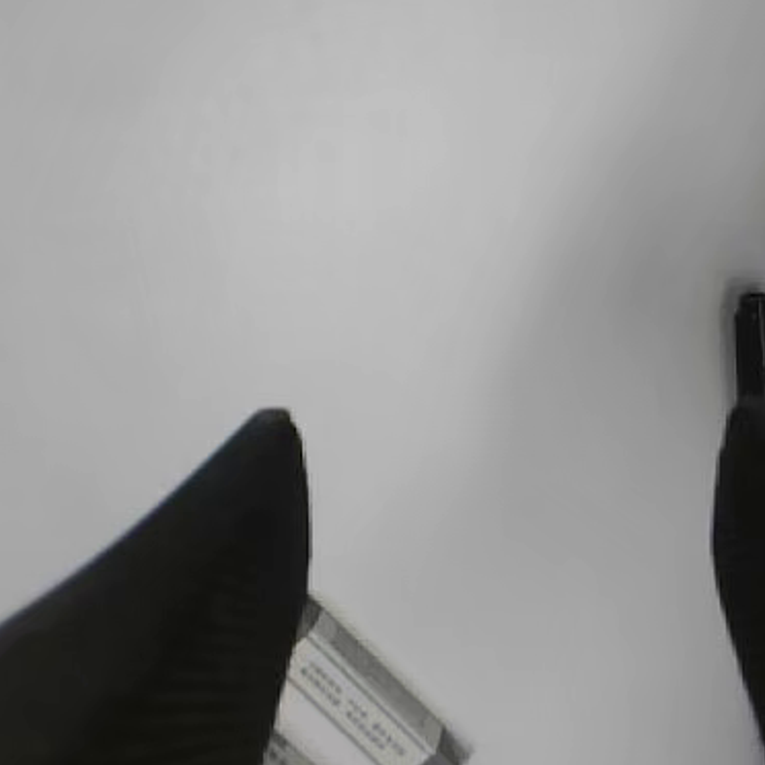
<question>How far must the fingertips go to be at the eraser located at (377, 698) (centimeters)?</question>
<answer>around 15.8cm</answer>
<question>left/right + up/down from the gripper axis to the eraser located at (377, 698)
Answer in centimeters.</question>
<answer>left: 3.3cm; down: 12.8cm</answer>
